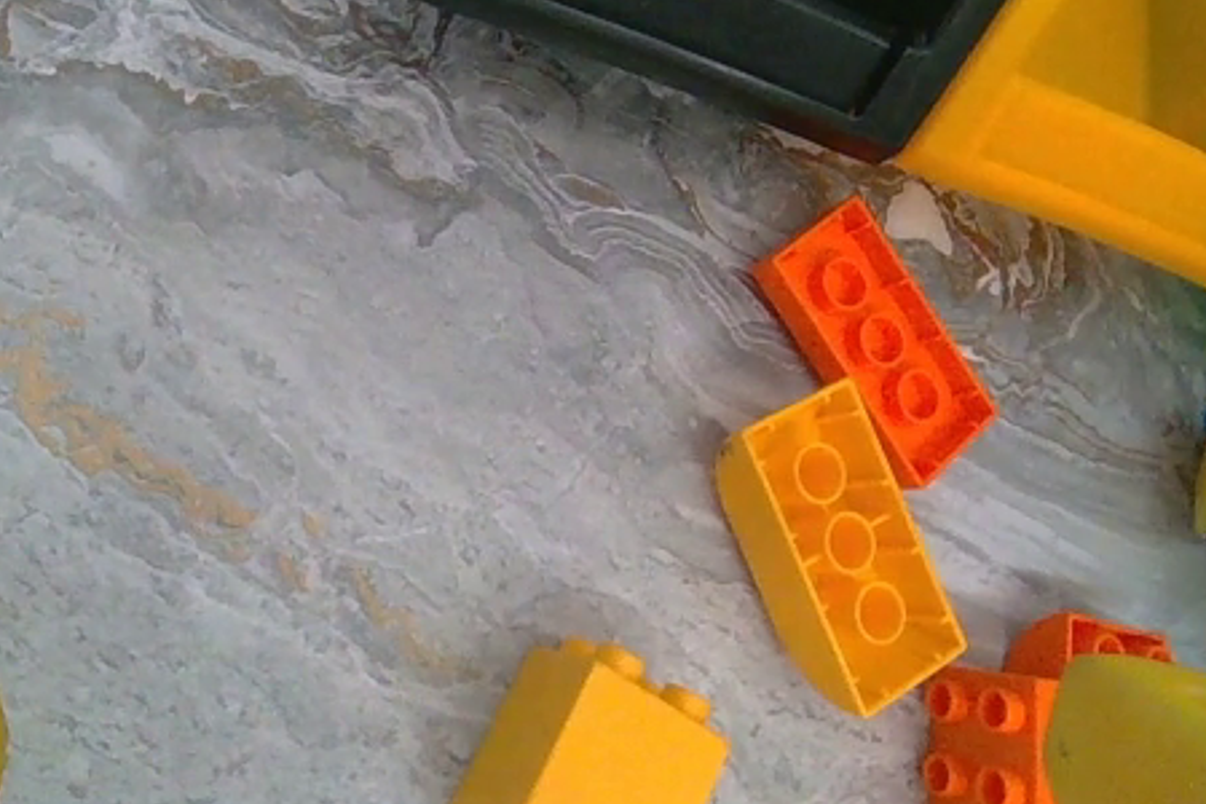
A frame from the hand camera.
**where is the yellow cube lego at column 582, row 789 relative to the overturned yellow lego at column 837, row 540 in camera left/right, up/down, forward/back terms?
(1) 5.9 cm to the left, 3.3 cm up and 4.7 cm back
(2) 5.9 cm to the right, 3.3 cm down and 4.7 cm back
(3) 5.9 cm to the right, 3.3 cm up and 4.7 cm back
(4) 5.9 cm to the left, 3.3 cm down and 4.7 cm back**
4

**With the yellow cube lego at column 582, row 789 as the reference, is the orange lego at column 872, row 333 to its left or right in the image?
(1) right
(2) left**
1

**Down or up in the picture: which way must the overturned yellow lego at column 837, row 540 go to end up at the orange lego at column 872, row 333?
(1) up
(2) down**
1

**Is the overturned yellow lego at column 837, row 540 narrow enough for gripper fingers that max out at 6 cm?
(1) No
(2) Yes**
2

